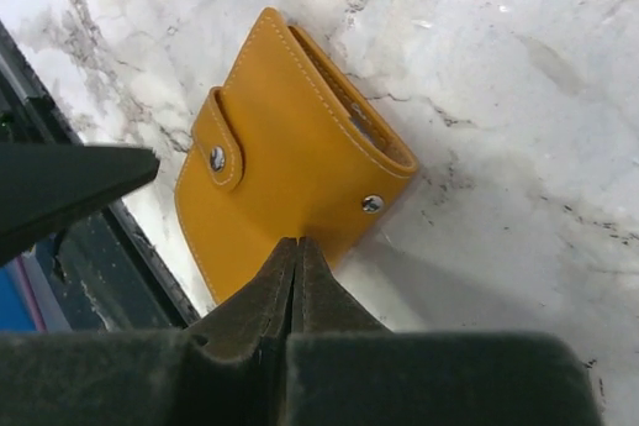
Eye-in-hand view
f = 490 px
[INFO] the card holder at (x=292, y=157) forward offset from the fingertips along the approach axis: 26 millimeters
